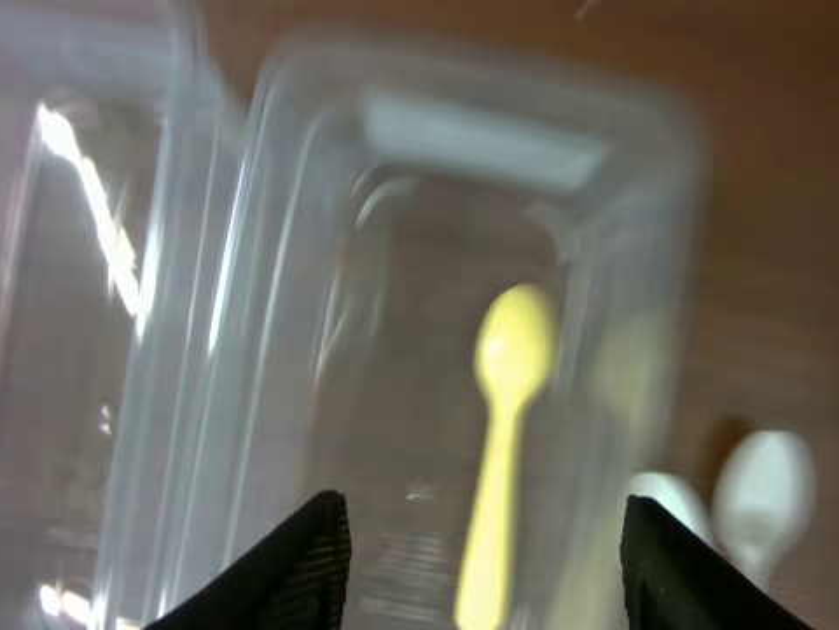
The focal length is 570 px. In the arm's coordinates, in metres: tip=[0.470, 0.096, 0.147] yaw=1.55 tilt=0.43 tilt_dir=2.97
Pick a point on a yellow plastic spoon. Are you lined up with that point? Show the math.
Yellow plastic spoon: at (514, 352)
Spot straight below the gripper: (462, 385)
Error right in the image ≈ 0.022 m
Error up in the image ≈ 0.016 m
Image right, in the arm's axes = (cos(yaw), sin(yaw)) = (cos(1.55), sin(1.55)) = (0.021, 1.000)
Image up, in the arm's axes = (-sin(yaw), cos(yaw)) = (-1.000, 0.021)
Move = error right * image right + error up * image up = 0.022 * (0.021, 1.000) + 0.016 * (-1.000, 0.021) = (-0.016, 0.022) m
New position = tip + move = (0.470, 0.096) + (-0.016, 0.022) = (0.454, 0.118) m
Length of the move = sqrt((-0.016)^2 + 0.022^2) = 0.027 m
Lined up (within 0.02 m)? 0.027 >= 0.02, so no
